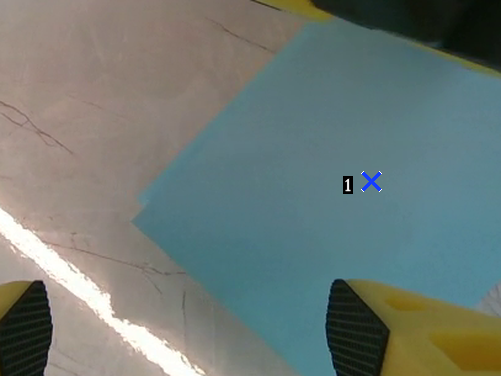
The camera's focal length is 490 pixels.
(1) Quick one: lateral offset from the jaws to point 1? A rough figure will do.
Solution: 0.06 metres right
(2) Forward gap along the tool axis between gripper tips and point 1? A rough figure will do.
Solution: 0.06 metres
